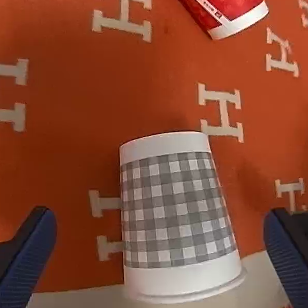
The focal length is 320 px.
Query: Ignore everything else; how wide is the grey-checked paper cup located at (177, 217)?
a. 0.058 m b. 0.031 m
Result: a
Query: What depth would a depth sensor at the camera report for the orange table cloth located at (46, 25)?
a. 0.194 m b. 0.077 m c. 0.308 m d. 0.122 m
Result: a
